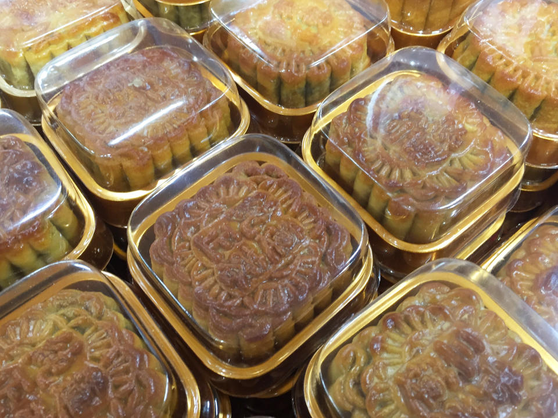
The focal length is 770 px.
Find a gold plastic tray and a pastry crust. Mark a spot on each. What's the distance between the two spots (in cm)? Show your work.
Gold plastic tray: at (405, 250), depth ≈ 33.6 cm
Pastry crust: at (251, 259), depth ≈ 30.4 cm
Offset across the image ≈ 6.6 cm
Depth offset = 33.6 - 30.4 = 3.2 cm
Distance = sqrt(offset across the image^2 + depth offset^2) = sqrt(6.6^2 + 3.2^2) = 7.3 cm
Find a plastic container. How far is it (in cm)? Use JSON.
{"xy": [251, 262], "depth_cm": 30.4}
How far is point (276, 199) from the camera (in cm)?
32.3
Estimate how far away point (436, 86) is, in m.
0.361
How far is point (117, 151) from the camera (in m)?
0.342
